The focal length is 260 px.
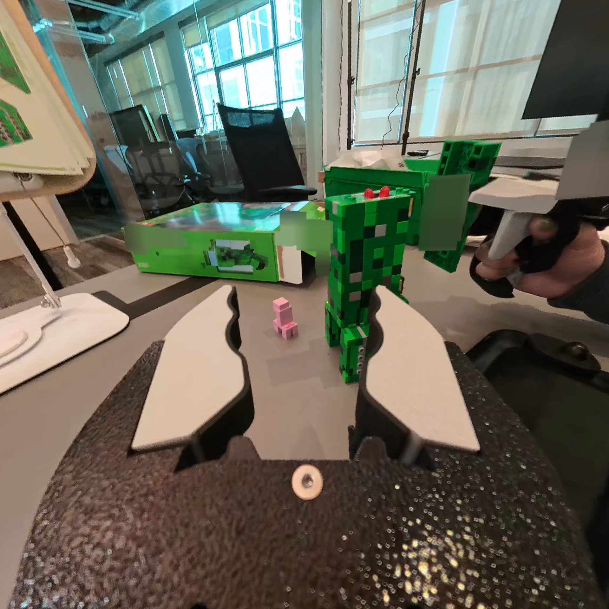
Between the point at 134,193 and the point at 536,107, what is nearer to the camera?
the point at 536,107

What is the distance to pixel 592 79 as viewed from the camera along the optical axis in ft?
5.516

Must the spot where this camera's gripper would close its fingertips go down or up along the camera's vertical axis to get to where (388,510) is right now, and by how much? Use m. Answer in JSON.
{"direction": "down", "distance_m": 0.046}

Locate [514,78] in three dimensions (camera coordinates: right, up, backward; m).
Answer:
(2.275, 2.450, -2.766)

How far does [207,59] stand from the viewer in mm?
4537

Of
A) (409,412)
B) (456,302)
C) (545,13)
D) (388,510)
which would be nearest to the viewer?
(388,510)

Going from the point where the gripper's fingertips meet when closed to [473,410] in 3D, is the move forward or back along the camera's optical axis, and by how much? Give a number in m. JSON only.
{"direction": "back", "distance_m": 0.077}

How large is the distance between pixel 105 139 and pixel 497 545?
13.969 feet

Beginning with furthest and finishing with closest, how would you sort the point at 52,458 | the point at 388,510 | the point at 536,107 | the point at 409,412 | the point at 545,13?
the point at 545,13 > the point at 536,107 > the point at 52,458 > the point at 409,412 > the point at 388,510

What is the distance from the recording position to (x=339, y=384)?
0.221m

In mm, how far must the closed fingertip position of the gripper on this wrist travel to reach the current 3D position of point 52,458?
216

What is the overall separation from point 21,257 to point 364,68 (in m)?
4.725

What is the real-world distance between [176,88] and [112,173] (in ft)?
10.830

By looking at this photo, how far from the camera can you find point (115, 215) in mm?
3496

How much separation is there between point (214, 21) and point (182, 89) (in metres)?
1.301

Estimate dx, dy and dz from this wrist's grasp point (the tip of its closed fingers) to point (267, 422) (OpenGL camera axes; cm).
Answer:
(-2.8, -9.8, -5.0)

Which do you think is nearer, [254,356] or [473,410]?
[473,410]

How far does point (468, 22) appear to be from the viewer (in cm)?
278.7

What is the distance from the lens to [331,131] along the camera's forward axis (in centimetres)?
382.9

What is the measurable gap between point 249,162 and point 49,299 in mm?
1026

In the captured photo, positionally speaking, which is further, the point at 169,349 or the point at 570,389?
the point at 570,389

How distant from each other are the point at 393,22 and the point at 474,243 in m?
4.335

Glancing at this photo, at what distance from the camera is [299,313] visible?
317 millimetres

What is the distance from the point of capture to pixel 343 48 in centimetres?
341.8

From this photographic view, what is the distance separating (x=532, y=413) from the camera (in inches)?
6.93

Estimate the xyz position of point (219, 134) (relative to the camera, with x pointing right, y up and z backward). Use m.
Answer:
(-1.265, 2.518, -3.780)

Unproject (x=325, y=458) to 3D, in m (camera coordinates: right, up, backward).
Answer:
(0.014, -0.102, -0.170)
